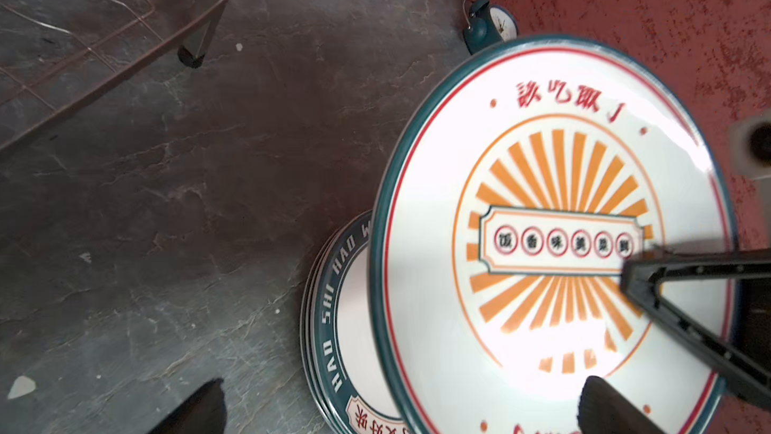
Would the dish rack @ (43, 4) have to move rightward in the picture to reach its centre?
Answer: Yes
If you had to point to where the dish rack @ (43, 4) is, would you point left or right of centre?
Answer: Left
